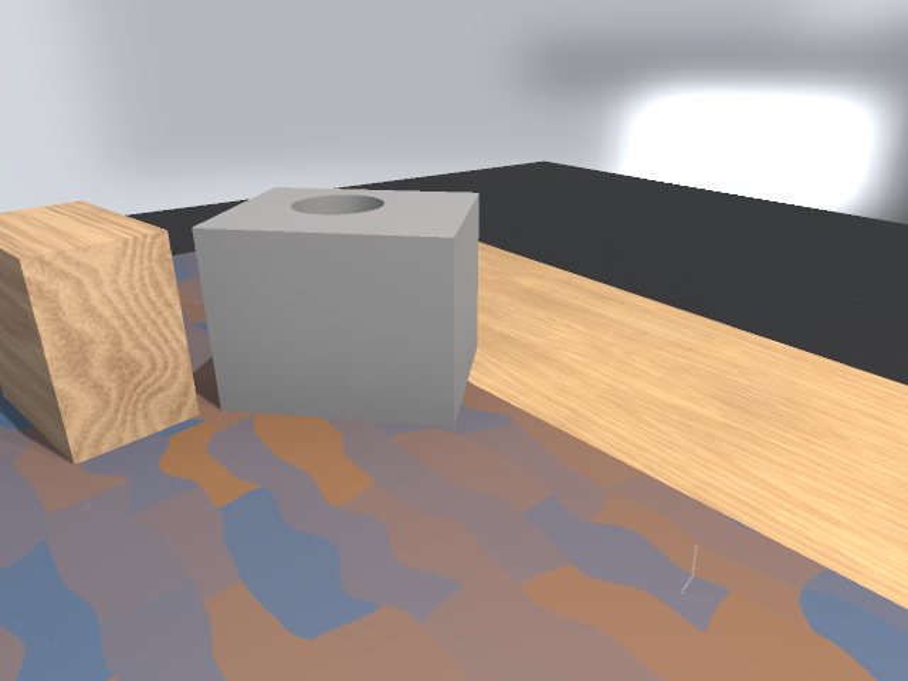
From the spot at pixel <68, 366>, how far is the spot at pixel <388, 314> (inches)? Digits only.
4.2

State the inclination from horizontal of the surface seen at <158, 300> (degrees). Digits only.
90

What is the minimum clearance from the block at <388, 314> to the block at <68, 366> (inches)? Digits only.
0.3

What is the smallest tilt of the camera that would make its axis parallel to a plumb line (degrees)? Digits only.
66

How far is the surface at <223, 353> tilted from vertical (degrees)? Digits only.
0

